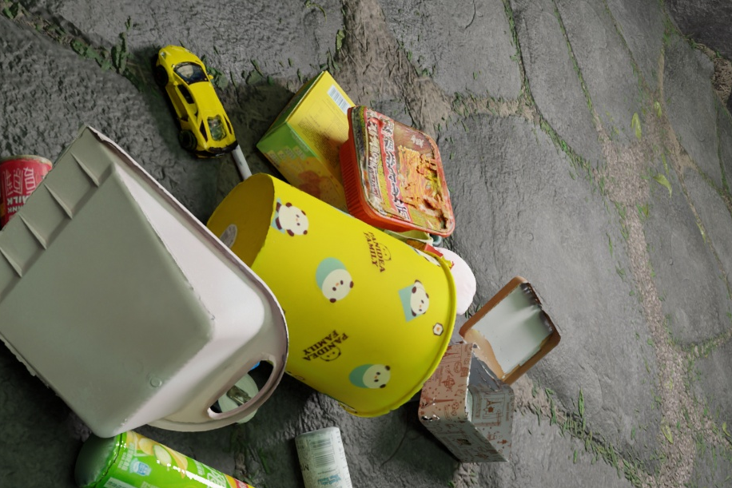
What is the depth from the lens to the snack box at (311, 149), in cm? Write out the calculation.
Edges: (327, 71), (328, 204)
Physical span parallel to the image plane ≈ 19.2 cm
Span in pixels = √((328 - 327)² + (204 - 71)²) = 133 px
Focal length ≈ 730 px
Distance = focal length × physical span / span in pixels = 730 × 19.2 / 133 = 105.4 cm
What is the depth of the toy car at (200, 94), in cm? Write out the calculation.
Edges: (171, 45), (214, 157)
Physical span parallel to the image plane ≈ 15.2 cm
Span in pixels = √((214 - 171)² + (157 - 45)²) = 120 px
Distance = focal length × physical span / span in pixels = 730 × 15.2 / 120 = 92.5 cm
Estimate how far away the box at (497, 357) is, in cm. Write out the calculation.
Edges: (526, 280), (451, 452)
Physical span parallel to the image plane ≈ 29.2 cm
Span in pixels = √((526 - 451)² + (452 - 280)²) = 188 px
Distance = focal length × physical span / span in pixels = 730 × 29.2 / 188 = 113.4 cm
